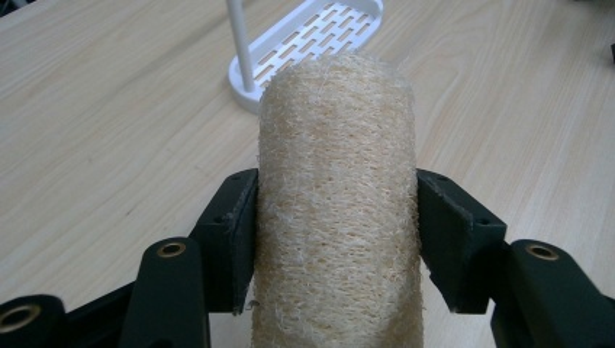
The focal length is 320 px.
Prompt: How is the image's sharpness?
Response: Slightly soft and grainy

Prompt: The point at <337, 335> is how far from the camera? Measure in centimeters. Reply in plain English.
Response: Somewhere near 7.0 cm.

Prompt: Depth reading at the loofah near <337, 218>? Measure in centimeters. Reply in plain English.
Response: 7.6 cm or so.

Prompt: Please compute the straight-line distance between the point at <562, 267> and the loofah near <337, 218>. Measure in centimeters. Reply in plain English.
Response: Estimated: 4.6 cm.

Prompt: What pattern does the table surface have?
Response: Woodgrain

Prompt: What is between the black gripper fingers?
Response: A beige loofah

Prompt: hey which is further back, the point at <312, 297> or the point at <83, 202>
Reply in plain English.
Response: It's the point at <83, 202>.

